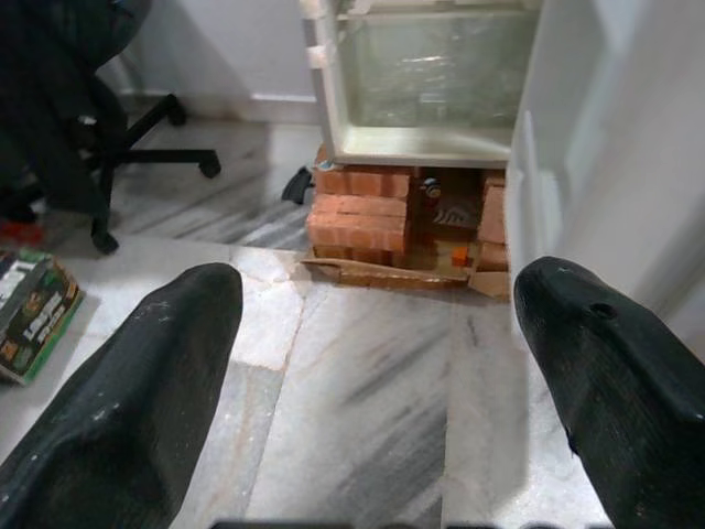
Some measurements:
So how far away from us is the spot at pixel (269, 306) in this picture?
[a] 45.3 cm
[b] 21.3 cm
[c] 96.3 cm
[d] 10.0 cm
c
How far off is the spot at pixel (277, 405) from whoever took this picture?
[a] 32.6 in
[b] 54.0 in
a
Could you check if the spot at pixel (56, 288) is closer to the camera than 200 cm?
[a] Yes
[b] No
a
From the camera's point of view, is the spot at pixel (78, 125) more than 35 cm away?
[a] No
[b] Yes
b
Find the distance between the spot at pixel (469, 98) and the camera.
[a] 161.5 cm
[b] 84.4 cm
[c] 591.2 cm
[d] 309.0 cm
b
